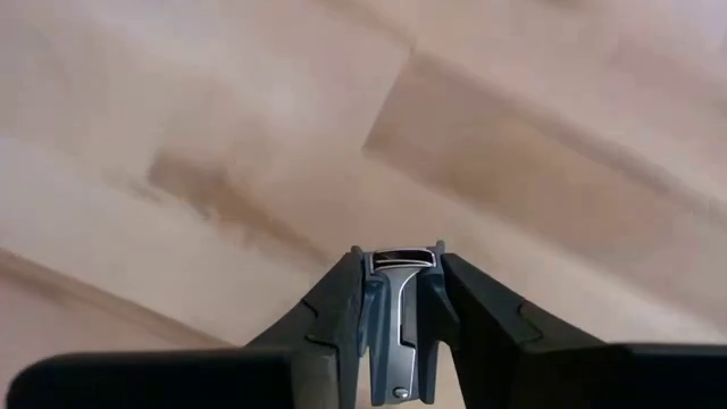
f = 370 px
[INFO] distance camera to the surface at x=347, y=41: 136 mm
[INFO] measured depth of the surface at x=193, y=59: 133 mm
[INFO] the surface at x=173, y=322 depth estimate: 150 mm
[INFO] range to the surface at x=239, y=317: 152 mm
[INFO] distance from camera to the surface at x=198, y=272: 147 mm
[INFO] distance camera to the surface at x=150, y=259: 145 mm
